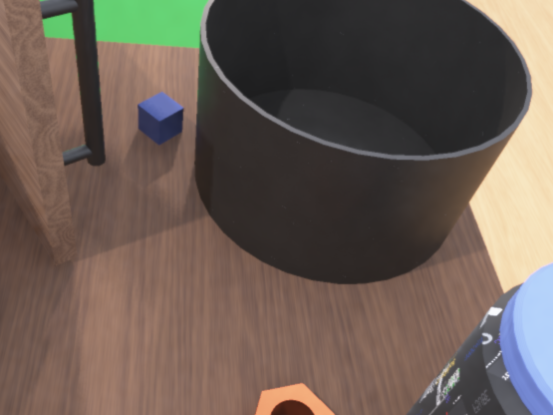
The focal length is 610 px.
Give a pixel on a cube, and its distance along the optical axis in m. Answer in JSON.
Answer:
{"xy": [160, 118], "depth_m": 0.432}

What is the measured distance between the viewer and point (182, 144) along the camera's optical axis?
45.2cm

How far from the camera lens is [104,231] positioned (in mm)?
389

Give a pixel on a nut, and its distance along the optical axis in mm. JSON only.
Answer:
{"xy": [301, 410], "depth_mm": 320}

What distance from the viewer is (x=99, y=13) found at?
0.850m

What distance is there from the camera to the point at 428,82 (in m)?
0.468

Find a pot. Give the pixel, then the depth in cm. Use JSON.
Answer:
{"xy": [353, 91], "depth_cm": 51.0}

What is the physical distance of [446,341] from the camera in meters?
0.376

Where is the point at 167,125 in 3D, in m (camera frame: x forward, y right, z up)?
(0.441, -0.079, 0.060)

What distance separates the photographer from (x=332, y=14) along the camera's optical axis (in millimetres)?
462

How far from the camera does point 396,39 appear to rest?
0.466 meters

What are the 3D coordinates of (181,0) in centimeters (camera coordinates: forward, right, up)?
(84.7, -13.2, 28.8)

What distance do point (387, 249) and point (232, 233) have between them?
0.324 ft

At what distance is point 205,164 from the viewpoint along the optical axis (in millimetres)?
388

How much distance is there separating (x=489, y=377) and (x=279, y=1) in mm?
312
